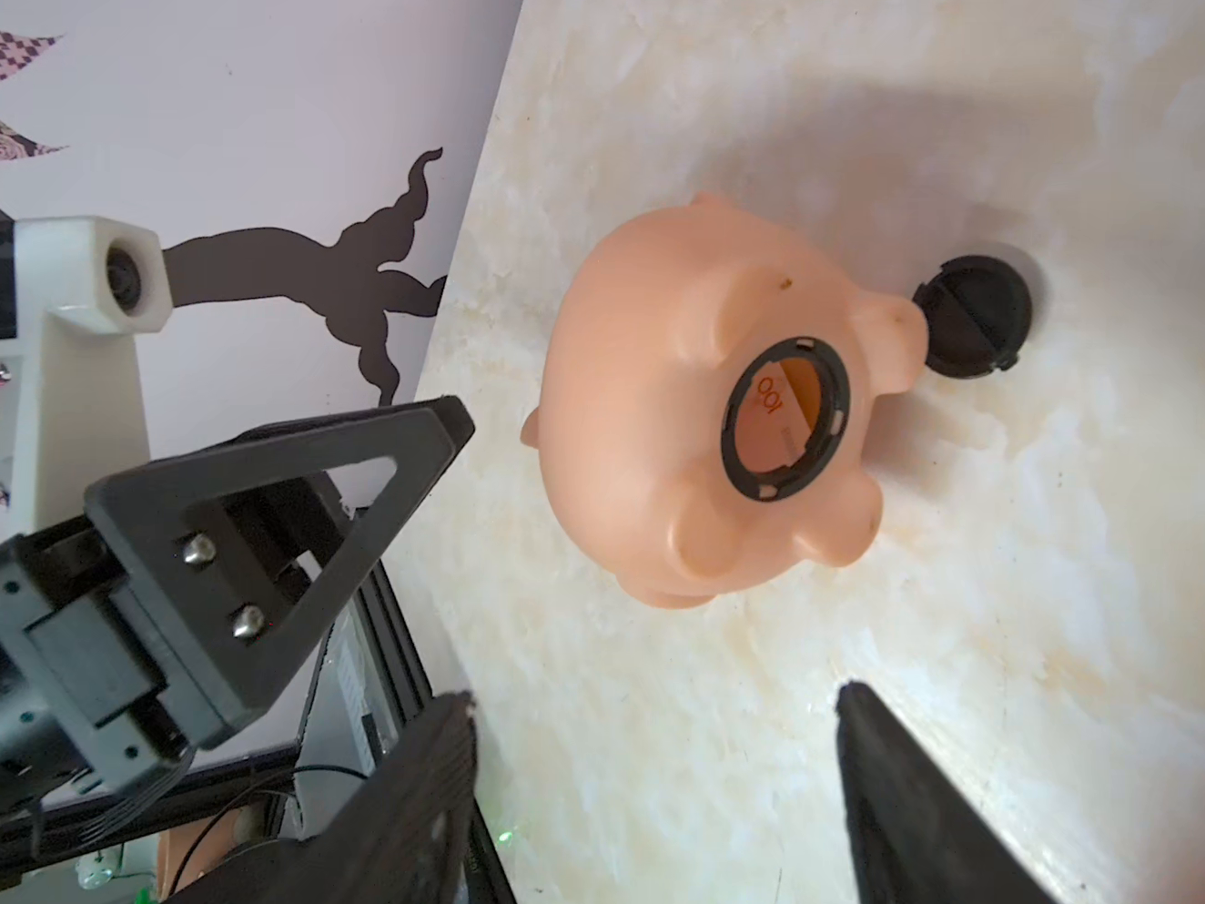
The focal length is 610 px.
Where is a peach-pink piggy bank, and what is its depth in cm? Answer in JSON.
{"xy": [724, 358], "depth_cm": 14.1}
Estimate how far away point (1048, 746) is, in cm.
16.5
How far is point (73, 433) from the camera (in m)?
0.172
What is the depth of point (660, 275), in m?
0.154
